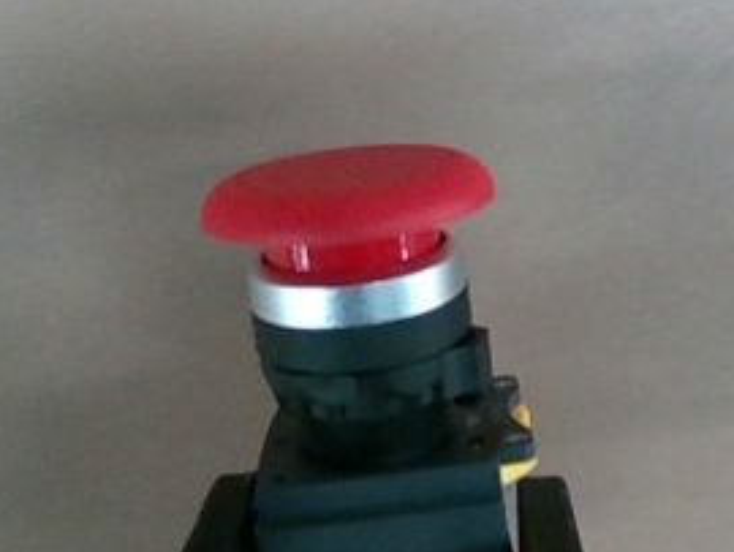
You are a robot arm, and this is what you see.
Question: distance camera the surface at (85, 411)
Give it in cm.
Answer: 23.1 centimeters

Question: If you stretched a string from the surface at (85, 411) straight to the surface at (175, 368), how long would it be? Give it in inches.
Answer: 0.8 inches

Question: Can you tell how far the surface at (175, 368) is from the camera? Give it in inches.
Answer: 9.0 inches

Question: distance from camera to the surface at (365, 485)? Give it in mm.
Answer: 140 millimeters

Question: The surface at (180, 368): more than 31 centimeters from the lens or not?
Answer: Nope

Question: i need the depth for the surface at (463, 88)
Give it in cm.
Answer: 21.0 centimeters

